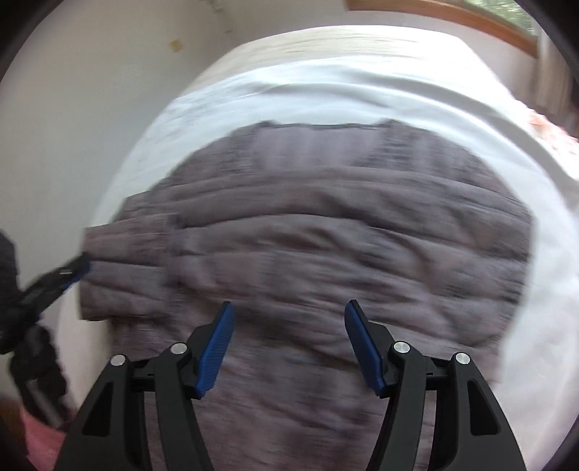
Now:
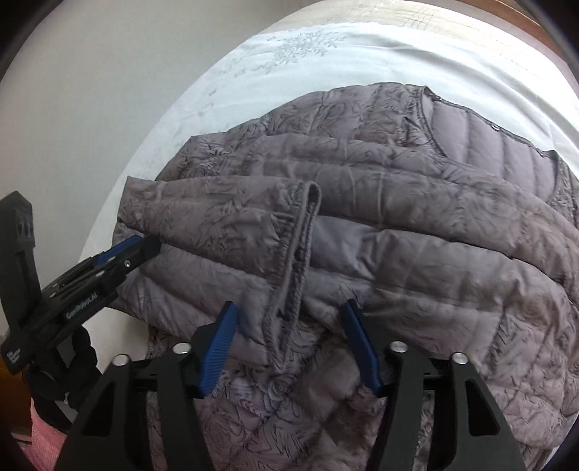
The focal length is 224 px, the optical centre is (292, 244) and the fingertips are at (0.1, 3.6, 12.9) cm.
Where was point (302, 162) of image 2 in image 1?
[175, 201]
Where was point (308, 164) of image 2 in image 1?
[177, 200]
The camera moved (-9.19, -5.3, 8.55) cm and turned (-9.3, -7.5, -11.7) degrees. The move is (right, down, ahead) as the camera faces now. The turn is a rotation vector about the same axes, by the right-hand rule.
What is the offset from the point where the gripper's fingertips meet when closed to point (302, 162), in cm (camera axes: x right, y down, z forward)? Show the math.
Same point in image 1: (175, 201)
Lens distortion: too large to triangulate
Depth ≈ 14.1 cm
Right of the camera ≈ 0.6 cm
Down from the camera ≈ -5.5 cm
From the fingertips = (right, down, depth) − fingertips = (0.6, -5.5, 14.1) − (0.1, 3.6, 12.9) = (0.5, -9.1, 1.2) cm
Is that point where the fingertips would close? no
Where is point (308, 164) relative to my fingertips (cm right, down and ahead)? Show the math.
Same point in image 1: (177, 200)
Lens distortion: too large to triangulate
Depth ≈ 13.8 cm
Right of the camera ≈ 1.0 cm
Down from the camera ≈ -5.2 cm
From the fingertips = (right, down, depth) − fingertips = (1.0, -5.2, 13.8) − (0.1, 3.6, 12.9) = (0.9, -8.8, 0.9) cm
Is that point where the fingertips would close? no
